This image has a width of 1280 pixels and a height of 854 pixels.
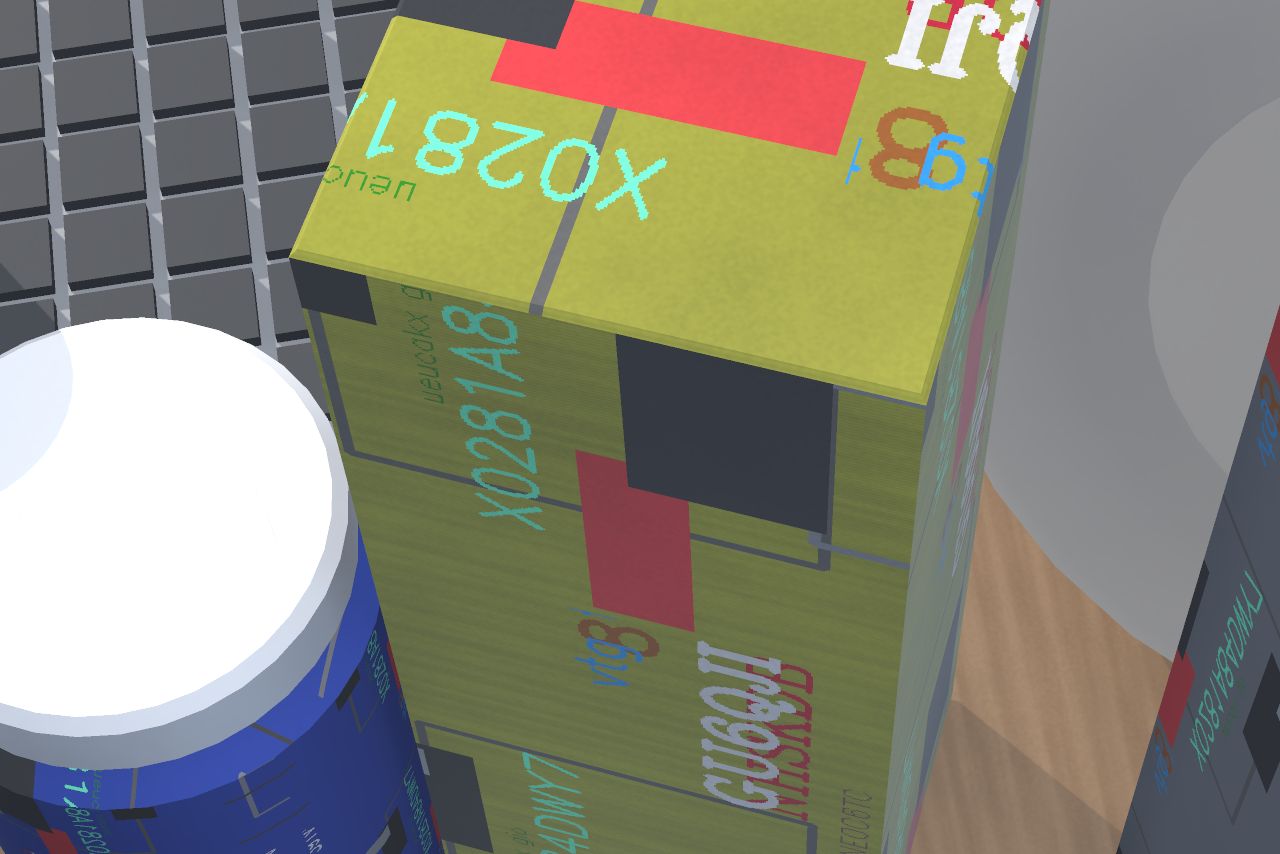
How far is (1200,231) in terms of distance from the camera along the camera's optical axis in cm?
53.8

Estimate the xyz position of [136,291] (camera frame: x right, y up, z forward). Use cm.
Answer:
(-9.6, 2.6, 52.4)

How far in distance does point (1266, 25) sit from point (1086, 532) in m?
0.13

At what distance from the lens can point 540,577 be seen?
34.8 cm

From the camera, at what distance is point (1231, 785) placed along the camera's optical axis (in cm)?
39.0

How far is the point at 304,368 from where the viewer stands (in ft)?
1.69

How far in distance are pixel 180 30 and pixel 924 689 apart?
235 mm

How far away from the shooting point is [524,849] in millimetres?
434

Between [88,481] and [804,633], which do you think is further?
[88,481]

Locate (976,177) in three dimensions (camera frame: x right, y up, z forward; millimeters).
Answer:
(37, 27, 299)

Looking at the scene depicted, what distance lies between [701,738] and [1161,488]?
15.6 cm

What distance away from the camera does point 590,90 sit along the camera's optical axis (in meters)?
0.31

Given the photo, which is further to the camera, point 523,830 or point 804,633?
point 523,830

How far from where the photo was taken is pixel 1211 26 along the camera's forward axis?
0.55 m

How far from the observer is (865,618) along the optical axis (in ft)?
1.09

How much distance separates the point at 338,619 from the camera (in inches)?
15.07

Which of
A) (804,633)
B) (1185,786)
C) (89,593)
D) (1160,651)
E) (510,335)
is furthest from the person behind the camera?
(1160,651)

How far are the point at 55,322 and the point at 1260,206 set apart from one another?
234 millimetres

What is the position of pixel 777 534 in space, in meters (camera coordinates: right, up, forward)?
(0.016, -0.012, 0.320)

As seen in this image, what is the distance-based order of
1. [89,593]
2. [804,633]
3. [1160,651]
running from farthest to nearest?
[1160,651] > [89,593] > [804,633]

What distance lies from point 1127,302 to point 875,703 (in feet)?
0.65

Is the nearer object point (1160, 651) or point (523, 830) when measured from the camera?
point (523, 830)

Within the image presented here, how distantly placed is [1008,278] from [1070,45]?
18.6 cm
